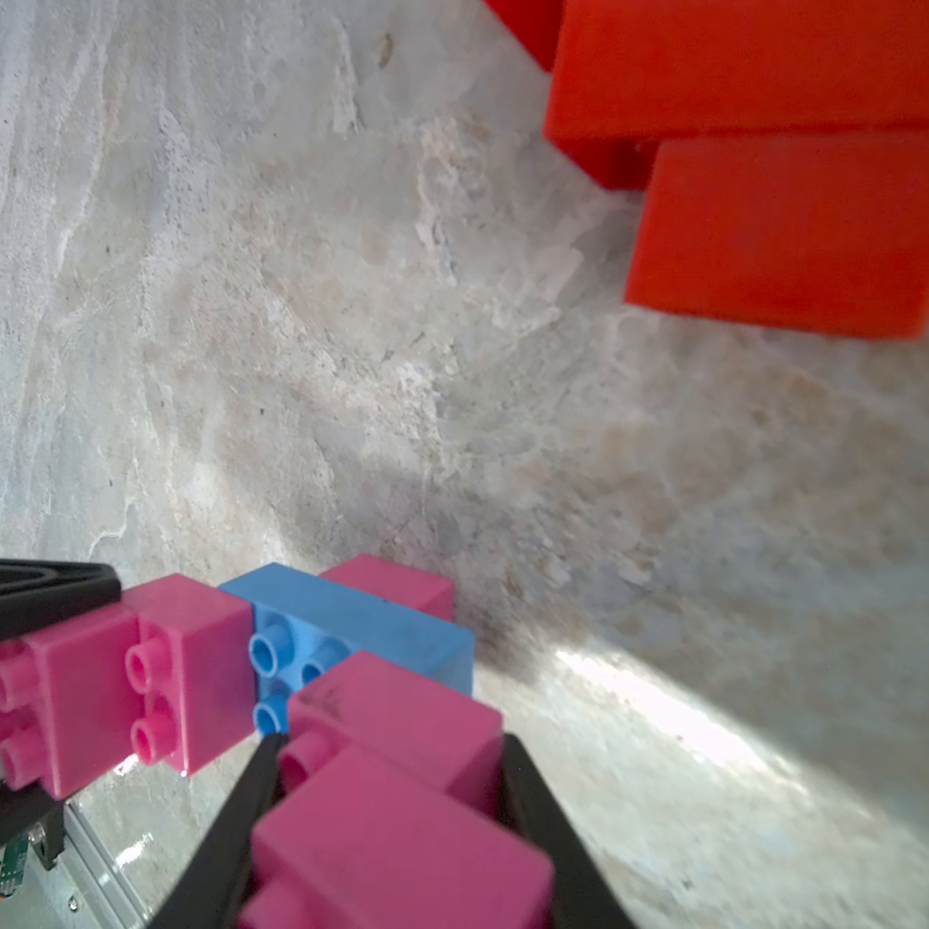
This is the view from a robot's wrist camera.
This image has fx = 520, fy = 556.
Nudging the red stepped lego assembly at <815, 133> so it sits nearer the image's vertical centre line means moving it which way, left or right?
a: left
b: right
a
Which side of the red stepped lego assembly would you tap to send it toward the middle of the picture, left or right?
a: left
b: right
b
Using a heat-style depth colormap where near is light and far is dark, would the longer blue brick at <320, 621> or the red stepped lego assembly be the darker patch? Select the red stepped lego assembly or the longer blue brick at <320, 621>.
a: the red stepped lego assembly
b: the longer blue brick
b
